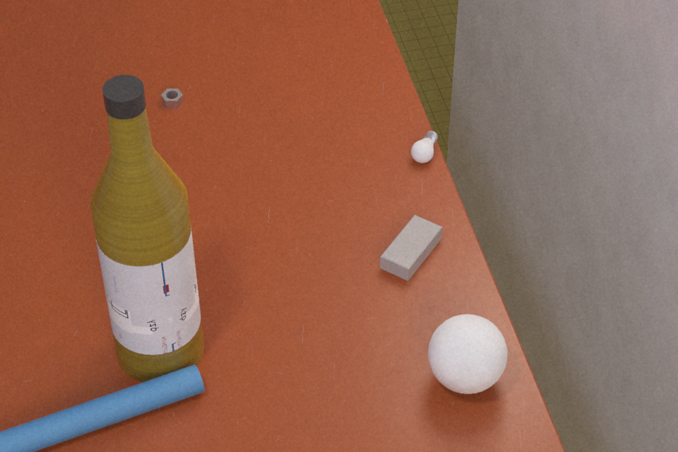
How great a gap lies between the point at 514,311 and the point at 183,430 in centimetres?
91.0

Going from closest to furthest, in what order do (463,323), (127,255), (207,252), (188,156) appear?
(127,255) < (463,323) < (207,252) < (188,156)

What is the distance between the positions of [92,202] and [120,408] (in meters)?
0.184

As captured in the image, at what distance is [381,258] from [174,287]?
23.4cm

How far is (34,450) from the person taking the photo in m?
1.194

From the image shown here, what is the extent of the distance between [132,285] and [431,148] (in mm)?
389

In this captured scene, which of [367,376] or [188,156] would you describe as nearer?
[367,376]

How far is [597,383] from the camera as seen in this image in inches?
68.47

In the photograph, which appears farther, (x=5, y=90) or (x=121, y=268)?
(x=5, y=90)

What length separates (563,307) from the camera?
1.817m

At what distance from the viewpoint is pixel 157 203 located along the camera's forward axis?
1.114 metres

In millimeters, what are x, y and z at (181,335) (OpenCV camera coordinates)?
(-131, 92, 1220)

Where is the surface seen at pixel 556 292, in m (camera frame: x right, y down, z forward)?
(0.273, 0.084, 1.836)

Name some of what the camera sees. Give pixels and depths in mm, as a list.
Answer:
- nut (172, 94): 1503 mm
- bulb (424, 147): 1424 mm

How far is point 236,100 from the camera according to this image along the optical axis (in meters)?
1.503

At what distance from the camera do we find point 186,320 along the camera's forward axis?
1.214 m

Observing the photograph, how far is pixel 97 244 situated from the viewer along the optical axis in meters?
1.159

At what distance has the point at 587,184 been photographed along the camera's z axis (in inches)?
65.01
